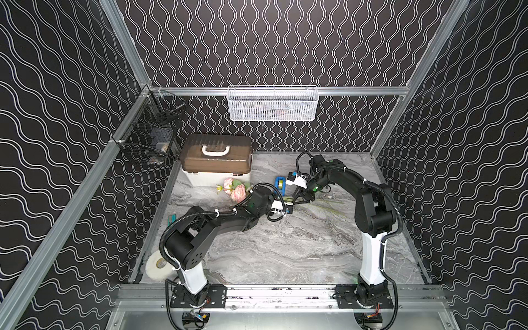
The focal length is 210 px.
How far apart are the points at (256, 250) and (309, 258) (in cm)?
22.2
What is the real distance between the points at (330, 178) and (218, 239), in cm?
54.1
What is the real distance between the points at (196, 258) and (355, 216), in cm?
45.1
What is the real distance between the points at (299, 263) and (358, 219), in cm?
35.7
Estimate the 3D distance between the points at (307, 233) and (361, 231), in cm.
34.7
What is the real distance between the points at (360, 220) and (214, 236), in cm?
40.8
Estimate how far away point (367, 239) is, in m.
0.595
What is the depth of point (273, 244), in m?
0.885
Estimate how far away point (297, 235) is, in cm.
91.0
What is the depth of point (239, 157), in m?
1.129
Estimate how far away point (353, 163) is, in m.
1.181
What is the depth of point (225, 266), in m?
0.830
